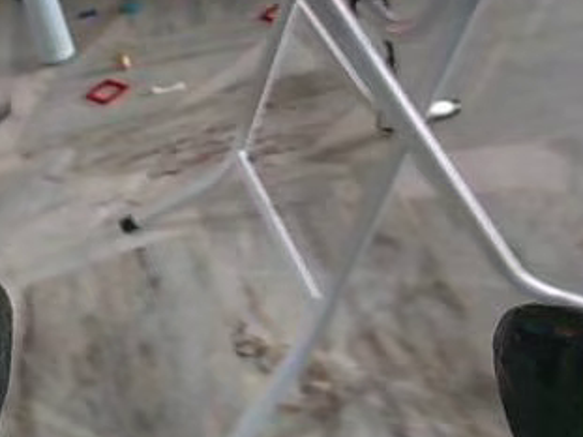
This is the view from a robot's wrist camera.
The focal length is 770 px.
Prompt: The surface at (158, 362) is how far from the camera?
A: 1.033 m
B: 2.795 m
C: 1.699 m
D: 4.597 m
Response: A

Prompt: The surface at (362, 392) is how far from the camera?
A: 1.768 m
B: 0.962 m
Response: B

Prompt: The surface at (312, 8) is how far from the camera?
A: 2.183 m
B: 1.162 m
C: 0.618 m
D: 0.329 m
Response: C

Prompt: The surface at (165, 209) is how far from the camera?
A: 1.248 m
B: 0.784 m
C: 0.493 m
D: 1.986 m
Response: A

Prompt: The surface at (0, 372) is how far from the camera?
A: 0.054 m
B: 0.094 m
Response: B

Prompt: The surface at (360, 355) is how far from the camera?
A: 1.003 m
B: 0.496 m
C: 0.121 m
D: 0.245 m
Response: A

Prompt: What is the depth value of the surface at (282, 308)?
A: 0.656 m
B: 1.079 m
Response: B

